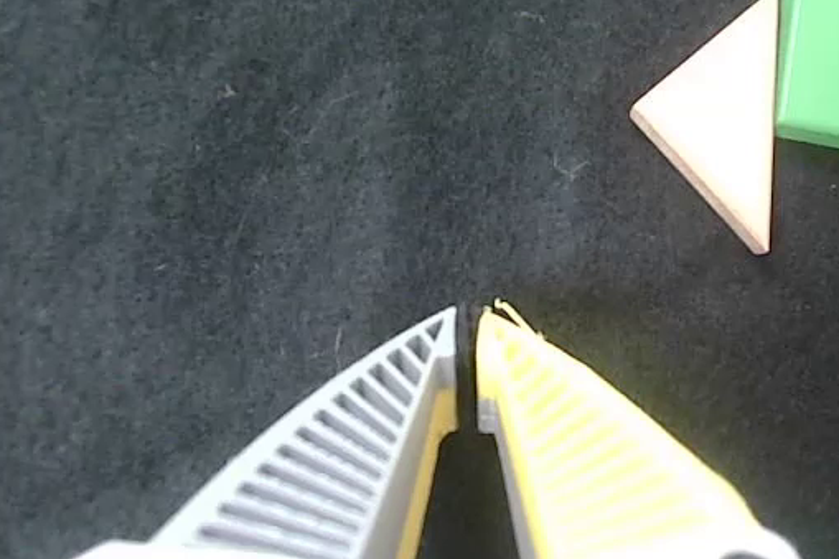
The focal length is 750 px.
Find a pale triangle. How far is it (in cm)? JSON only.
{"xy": [722, 142], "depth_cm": 13.8}
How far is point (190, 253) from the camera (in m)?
0.137
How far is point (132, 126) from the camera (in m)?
0.139
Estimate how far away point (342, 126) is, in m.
0.140
